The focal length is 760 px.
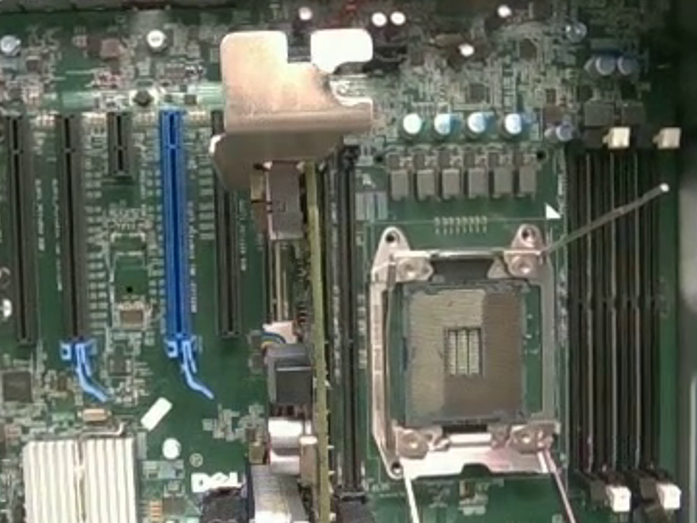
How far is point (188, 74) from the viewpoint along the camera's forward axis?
0.301 meters

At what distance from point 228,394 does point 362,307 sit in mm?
64

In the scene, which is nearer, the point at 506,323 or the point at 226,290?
the point at 226,290

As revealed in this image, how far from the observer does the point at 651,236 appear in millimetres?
332

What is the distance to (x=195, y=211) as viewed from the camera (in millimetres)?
300

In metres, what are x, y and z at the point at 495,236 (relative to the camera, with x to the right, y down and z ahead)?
(0.059, -0.010, 0.322)

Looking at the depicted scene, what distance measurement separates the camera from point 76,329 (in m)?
0.291

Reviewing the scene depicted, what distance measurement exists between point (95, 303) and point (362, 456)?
125 mm

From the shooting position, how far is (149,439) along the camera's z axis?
29.8 centimetres

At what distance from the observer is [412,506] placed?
28.7 cm

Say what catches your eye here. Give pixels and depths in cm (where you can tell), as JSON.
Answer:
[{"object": "gpu", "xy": [292, 379]}, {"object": "motherboard", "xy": [105, 398], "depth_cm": 29.1}, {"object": "empty CPU socket", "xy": [458, 352], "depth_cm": 31.8}]

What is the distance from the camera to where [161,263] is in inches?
11.76

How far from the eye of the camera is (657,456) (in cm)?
33.1

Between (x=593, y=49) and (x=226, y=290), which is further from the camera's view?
(x=593, y=49)

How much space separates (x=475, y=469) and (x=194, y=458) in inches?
4.58

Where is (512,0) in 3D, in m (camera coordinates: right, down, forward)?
(0.065, -0.106, 0.324)
